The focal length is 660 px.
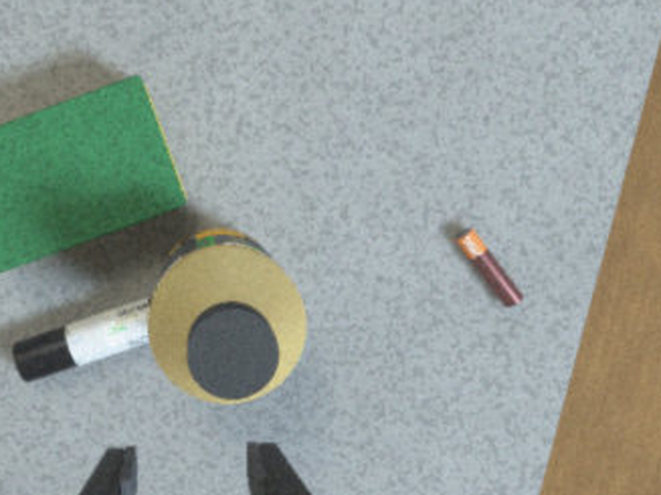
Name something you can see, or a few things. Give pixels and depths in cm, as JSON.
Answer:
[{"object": "bottle", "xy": [229, 328], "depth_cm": 21.0}, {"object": "battery", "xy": [81, 342], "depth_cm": 29.9}, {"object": "sponge", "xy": [65, 174], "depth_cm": 27.3}]

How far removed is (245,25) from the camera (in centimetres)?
31.8

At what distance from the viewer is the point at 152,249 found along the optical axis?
32.1cm

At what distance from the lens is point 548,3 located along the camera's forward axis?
34.8cm

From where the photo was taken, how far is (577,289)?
14.56 inches

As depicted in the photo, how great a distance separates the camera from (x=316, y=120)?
331 millimetres
